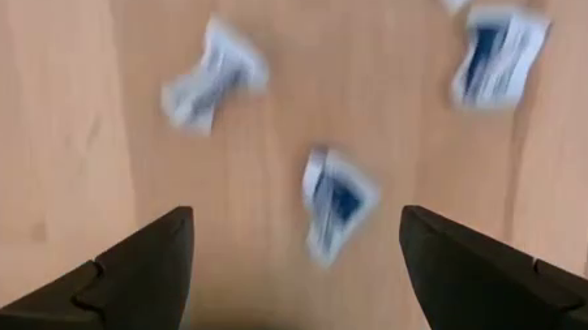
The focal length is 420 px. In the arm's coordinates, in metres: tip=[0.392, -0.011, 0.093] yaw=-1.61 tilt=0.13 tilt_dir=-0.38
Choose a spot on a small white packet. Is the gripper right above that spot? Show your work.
Small white packet: at (506, 30)
Where the gripper would land: (269, 143)
Gap right in the image ≈ 0.104 m
Gap up in the image ≈ 0.051 m
Image right, in the arm's axes = (cos(yaw), sin(yaw)) = (cos(-1.61), sin(-1.61)) = (-0.039, -0.999)
Image up, in the arm's axes = (-sin(yaw), cos(yaw)) = (0.999, -0.039)
Move = gap right * image right + gap up * image up = 0.104 * (-0.039, -0.999) + 0.051 * (0.999, -0.039) = (0.047, -0.106) m
Goal = tip + move = (0.392, -0.011) + (0.047, -0.106) = (0.439, -0.117) m
Length of the move = sqrt(0.047^2 + (-0.106)^2) = 0.116 m
Lined up (within 0.02 m)? 0.116 >= 0.02, so no
